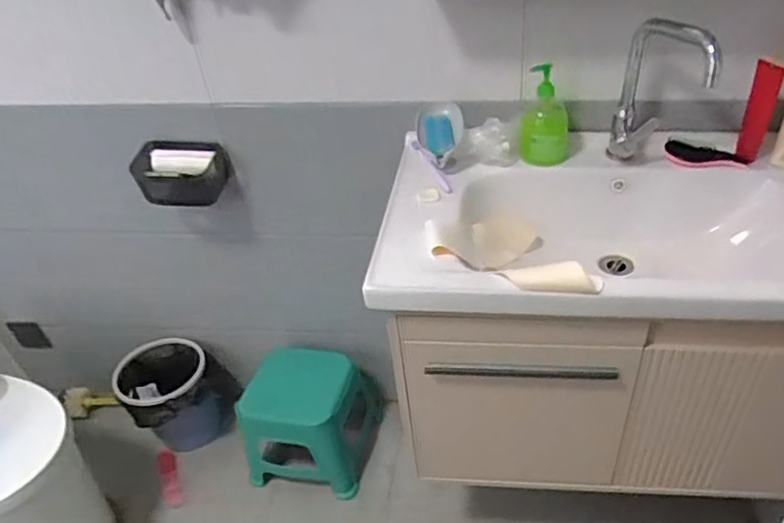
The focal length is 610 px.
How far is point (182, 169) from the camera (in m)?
1.11
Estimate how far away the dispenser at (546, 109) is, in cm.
101.9
